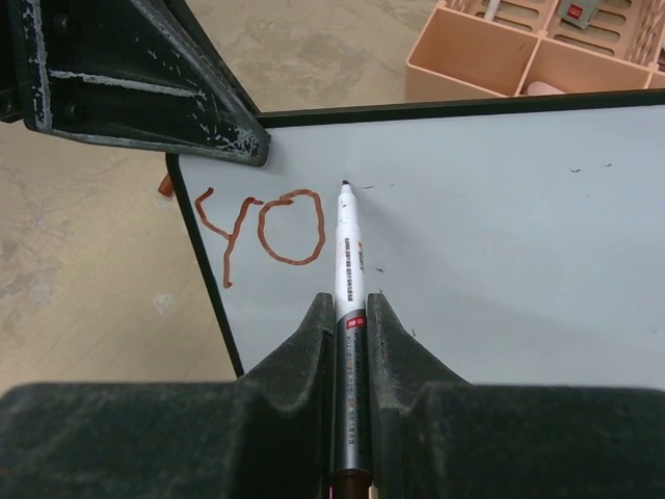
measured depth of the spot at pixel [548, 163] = 191 mm
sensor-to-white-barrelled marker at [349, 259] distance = 156 mm
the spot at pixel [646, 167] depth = 188 mm
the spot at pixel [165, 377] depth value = 350 mm
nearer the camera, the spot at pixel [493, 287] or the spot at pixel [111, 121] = the spot at pixel [111, 121]
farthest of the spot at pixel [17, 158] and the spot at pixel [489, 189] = the spot at pixel [17, 158]
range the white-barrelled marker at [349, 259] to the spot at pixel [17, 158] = 429 mm
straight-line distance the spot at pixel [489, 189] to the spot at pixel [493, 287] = 56 mm
